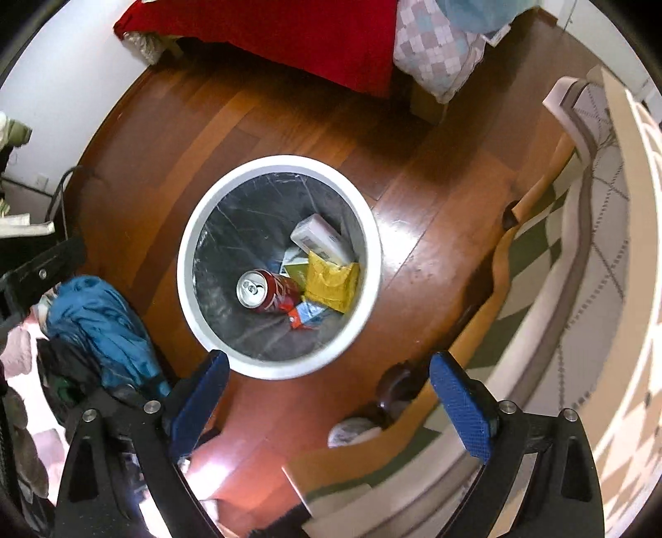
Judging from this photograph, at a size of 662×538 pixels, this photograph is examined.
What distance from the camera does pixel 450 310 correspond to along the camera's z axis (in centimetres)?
48.2

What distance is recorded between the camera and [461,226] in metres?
0.490

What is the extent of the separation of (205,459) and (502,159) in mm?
1148

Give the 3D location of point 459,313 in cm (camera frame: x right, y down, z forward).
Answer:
(27.1, 6.8, 47.8)

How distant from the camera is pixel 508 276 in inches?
11.45

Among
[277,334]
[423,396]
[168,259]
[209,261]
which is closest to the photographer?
[423,396]

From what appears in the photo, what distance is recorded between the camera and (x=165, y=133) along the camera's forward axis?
682 mm

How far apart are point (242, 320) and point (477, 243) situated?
483 mm

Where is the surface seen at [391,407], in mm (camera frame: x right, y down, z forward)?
(120, 243, 439)

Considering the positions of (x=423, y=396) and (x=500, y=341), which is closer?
(x=500, y=341)

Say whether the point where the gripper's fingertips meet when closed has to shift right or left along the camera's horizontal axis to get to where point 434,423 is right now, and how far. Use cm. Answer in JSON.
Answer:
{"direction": "right", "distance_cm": 8.6}

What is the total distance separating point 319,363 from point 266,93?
30.62 inches

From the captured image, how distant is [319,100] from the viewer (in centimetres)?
57.9

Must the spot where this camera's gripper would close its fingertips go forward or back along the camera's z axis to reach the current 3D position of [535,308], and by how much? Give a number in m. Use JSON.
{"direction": "forward", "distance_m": 0.028}

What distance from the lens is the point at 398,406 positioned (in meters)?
0.423

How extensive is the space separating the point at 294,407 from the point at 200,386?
50.1 centimetres

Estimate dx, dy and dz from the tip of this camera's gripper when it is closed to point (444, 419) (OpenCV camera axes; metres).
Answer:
(0.090, 0.073, 0.037)

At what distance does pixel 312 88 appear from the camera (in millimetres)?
588

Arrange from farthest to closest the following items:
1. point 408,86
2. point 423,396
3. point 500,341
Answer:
point 408,86, point 423,396, point 500,341

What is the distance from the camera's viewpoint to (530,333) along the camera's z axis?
0.479ft

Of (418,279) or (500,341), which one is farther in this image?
(418,279)

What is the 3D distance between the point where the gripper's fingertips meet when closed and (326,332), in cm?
18.3

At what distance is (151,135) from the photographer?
699mm

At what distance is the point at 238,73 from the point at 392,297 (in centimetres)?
91.7

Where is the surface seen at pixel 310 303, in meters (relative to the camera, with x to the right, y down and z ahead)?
(-0.030, 0.037, 0.420)

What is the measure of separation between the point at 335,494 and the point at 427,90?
570mm

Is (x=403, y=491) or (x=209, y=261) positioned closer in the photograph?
(x=403, y=491)
